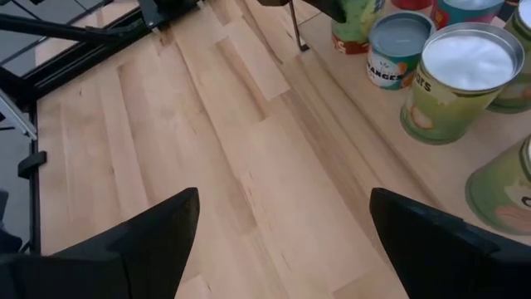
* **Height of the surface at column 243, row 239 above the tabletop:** 0 mm.
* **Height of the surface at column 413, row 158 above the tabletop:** 43 mm.
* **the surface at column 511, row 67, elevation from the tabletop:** 140 mm.
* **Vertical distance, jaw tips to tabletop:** 238 mm.
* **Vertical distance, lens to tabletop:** 344 mm.
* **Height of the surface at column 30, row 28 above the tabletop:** 117 mm.
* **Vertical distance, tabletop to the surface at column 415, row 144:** 43 mm.
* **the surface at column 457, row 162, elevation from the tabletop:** 44 mm.
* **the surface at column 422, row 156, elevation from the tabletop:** 43 mm.
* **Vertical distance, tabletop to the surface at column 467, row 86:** 144 mm.
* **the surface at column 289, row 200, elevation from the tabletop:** 0 mm.
